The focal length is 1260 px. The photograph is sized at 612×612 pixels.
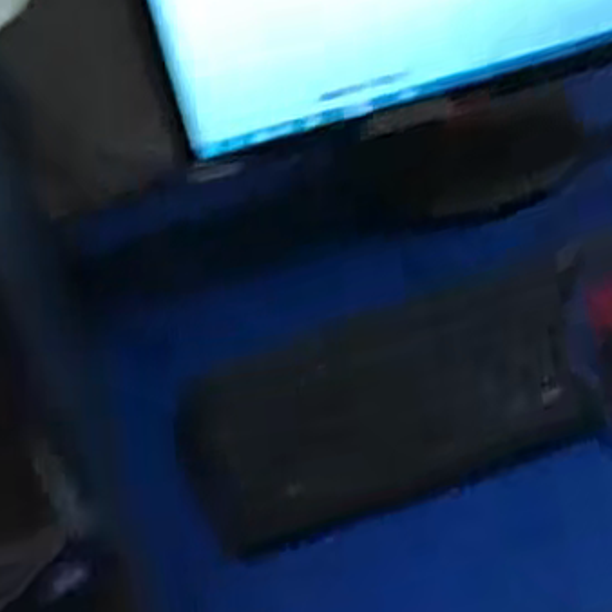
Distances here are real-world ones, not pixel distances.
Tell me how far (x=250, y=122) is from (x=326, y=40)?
0.275ft

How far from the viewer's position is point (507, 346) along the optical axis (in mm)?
860

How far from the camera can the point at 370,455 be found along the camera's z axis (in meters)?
0.829

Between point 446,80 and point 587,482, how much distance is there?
1.037 feet

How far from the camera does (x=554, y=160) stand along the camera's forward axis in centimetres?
99.0

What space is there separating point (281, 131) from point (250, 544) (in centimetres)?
31.3

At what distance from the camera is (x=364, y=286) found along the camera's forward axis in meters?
1.013

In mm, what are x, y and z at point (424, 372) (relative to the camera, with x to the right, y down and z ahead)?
(82, 45, 861)

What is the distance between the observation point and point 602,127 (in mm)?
985

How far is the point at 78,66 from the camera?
2.715 ft

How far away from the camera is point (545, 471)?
84.4 cm

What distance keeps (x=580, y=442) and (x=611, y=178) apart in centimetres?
26.6

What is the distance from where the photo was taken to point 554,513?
0.848 metres

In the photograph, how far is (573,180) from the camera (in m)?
0.996

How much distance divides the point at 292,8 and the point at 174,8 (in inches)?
3.15

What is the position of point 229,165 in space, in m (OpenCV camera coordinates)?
(-0.057, -0.105, 0.944)

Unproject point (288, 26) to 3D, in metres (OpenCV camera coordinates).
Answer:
(-0.011, -0.193, 0.871)
